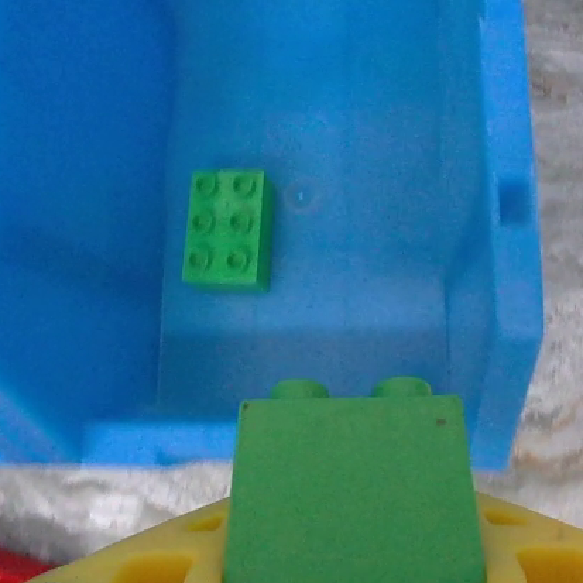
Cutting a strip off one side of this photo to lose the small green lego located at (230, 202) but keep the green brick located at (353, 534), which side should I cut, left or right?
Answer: Left
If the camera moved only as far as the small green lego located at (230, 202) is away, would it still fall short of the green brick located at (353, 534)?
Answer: No
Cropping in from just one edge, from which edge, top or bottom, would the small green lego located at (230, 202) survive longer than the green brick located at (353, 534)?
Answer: Bottom
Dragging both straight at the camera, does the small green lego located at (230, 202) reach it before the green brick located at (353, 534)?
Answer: No
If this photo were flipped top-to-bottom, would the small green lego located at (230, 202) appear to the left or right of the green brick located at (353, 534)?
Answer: Left
